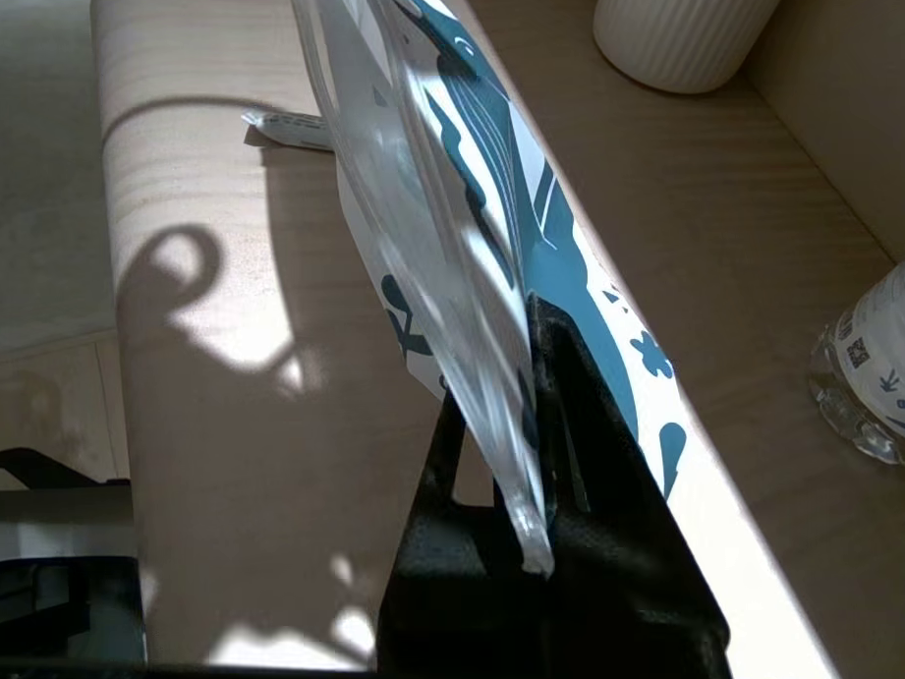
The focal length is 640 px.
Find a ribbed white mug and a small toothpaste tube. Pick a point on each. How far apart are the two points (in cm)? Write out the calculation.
Ribbed white mug: at (677, 28), depth ≈ 33.1 cm
Small toothpaste tube: at (297, 130), depth ≈ 29.1 cm
Offset across the image ≈ 19.9 cm
Depth offset = 33.1 - 29.1 = 4.0 cm
Distance = sqrt(offset across the image^2 + depth offset^2) = sqrt(19.9^2 + 4.0^2) = 20.3 cm
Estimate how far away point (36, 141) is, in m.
1.209
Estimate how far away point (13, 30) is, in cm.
136.1
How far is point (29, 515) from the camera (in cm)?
65.1
